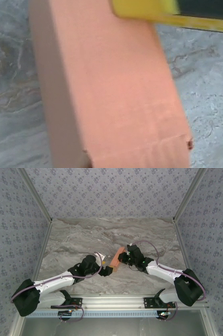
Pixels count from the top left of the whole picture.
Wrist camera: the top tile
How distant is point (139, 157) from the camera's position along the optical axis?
0.117 meters

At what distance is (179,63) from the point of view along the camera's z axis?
28.9 cm

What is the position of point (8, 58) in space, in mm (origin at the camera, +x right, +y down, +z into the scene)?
(-78, -19, 241)

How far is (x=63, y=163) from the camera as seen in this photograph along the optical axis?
0.171 meters

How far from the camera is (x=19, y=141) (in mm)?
213

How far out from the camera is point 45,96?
212mm

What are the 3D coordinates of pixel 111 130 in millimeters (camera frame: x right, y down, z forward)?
(0, 18, 120)

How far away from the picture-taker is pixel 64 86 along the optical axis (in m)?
0.133

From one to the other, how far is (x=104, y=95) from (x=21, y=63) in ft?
0.443

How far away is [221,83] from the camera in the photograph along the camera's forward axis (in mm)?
294

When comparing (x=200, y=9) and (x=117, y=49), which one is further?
(x=117, y=49)

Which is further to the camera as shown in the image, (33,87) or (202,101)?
(202,101)

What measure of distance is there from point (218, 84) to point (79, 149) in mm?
204

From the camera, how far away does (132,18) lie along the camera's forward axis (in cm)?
13.8

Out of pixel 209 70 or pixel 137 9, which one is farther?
pixel 209 70

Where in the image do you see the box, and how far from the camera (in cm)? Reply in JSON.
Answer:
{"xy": [94, 71], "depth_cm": 13.0}

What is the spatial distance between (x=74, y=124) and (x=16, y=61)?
0.435 feet

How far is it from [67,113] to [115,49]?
0.115 feet
